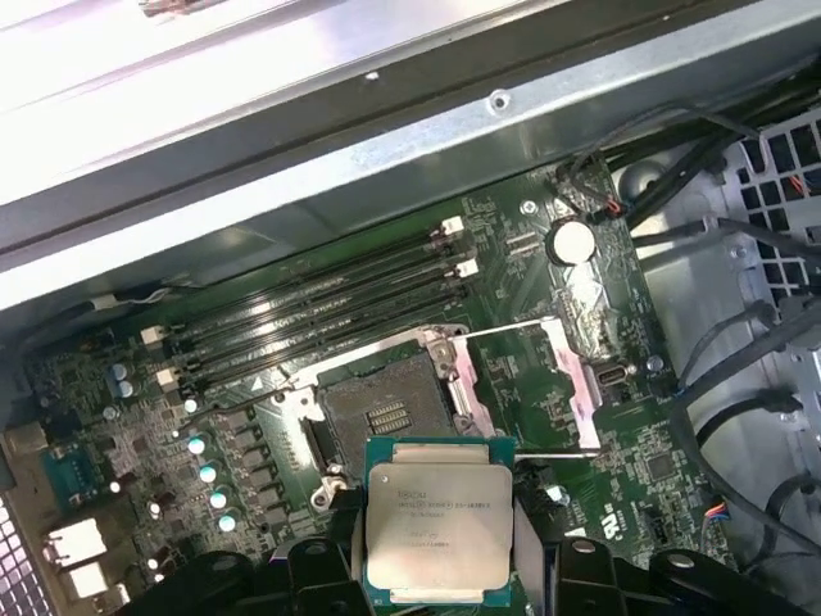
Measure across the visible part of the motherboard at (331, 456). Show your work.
Actual span ≈ 28.6 cm
Opposite edges: (123, 521), (665, 353)
Span in pixels = sqrt((665 - 123)^2 + (521 - 353)^2) = 567 px
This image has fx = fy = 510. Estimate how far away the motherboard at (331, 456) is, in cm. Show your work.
Distance from the camera = focal length * actual span / span in pixels = 510 * 28.6 / 567 = 25.7 cm
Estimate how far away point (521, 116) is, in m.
0.10
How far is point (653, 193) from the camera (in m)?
0.26
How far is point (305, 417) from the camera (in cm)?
25.3
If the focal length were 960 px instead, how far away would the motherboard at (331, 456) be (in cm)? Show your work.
Distance from the camera = focal length * actual span / span in pixels = 960 * 28.6 / 567 = 48.4 cm
